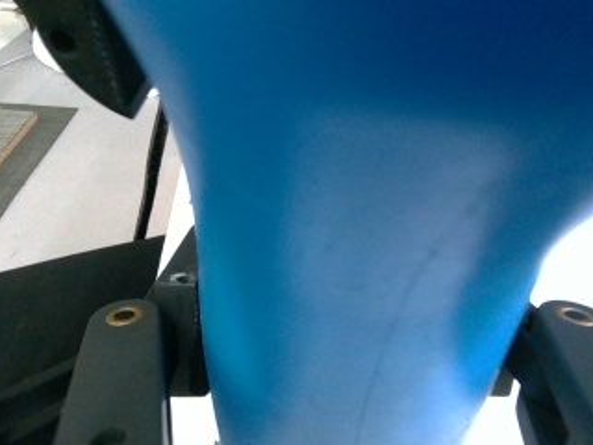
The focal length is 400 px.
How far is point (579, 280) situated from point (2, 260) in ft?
3.909

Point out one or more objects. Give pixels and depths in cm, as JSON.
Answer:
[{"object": "bottle", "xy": [358, 230], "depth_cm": 5.0}]

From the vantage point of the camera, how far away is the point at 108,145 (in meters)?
1.356

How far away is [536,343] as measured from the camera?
0.239ft

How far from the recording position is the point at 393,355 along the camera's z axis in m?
0.063

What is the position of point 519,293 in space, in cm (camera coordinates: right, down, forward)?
(3.5, 1.1, 6.3)

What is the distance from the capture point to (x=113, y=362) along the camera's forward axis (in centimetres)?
6.1

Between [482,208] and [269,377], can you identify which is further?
[269,377]

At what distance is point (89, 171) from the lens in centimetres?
125.5

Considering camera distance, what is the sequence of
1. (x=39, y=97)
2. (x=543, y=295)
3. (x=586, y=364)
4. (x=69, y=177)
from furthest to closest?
(x=39, y=97), (x=69, y=177), (x=543, y=295), (x=586, y=364)

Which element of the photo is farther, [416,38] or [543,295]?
[543,295]

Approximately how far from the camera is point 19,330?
28.0cm

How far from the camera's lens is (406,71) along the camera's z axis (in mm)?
39

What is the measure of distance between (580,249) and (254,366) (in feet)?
0.891

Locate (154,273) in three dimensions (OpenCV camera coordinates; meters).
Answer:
(-0.119, 0.043, 0.335)

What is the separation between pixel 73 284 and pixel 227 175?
0.316 m

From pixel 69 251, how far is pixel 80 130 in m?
0.564

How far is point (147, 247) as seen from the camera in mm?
357
